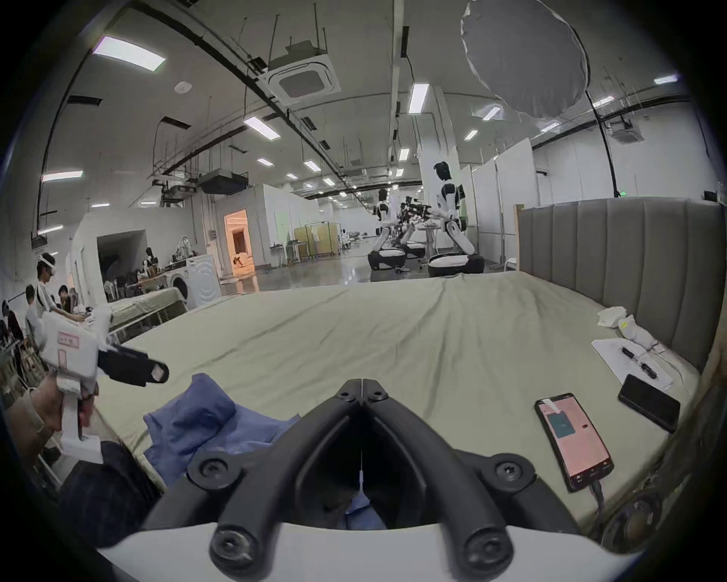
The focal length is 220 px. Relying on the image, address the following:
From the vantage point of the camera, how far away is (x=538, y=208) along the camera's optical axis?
743mm

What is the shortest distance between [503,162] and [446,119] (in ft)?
12.403

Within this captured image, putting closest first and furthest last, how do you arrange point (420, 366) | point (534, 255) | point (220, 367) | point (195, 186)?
point (420, 366) < point (220, 367) < point (534, 255) < point (195, 186)

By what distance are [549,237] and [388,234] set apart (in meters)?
3.332

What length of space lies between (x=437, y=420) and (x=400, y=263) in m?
3.730

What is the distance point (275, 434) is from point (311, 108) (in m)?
7.727

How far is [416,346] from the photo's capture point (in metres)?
0.467

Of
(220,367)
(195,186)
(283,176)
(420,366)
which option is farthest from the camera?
(283,176)

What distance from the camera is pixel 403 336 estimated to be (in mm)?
525

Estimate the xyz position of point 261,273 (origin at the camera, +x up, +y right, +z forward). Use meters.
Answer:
(0.556, -3.211, 6.247)

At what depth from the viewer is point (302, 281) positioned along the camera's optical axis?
4.270 meters

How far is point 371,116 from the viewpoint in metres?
5.781

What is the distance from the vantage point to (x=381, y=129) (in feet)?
21.473

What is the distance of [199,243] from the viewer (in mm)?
6227

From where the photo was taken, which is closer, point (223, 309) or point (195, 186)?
point (223, 309)

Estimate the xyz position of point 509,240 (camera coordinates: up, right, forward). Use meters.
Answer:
(0.751, 2.164, 2.659)

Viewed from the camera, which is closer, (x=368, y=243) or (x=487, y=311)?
(x=487, y=311)

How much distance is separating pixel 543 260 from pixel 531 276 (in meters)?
0.121

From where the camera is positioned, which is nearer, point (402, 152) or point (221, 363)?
point (221, 363)

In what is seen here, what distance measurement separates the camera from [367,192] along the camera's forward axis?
7.777 m

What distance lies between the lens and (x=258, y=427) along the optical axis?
0.827ft

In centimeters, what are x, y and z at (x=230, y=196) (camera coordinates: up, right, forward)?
(351.4, -495.7, 649.8)

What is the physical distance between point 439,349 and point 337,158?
31.370 feet
